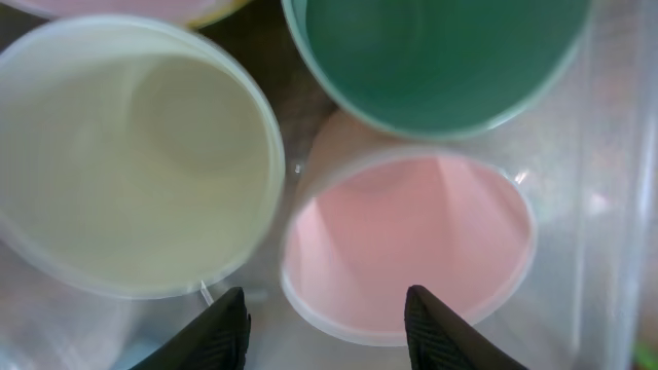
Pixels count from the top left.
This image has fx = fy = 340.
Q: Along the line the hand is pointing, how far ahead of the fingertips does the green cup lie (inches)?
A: 4.2
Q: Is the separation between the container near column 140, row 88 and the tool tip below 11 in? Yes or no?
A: Yes.
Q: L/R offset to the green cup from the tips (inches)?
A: right: 1.9
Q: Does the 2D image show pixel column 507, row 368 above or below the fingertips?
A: Below.
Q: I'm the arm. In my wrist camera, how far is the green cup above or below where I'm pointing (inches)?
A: up: 2.5
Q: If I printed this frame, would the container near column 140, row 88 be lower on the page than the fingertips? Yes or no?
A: No.
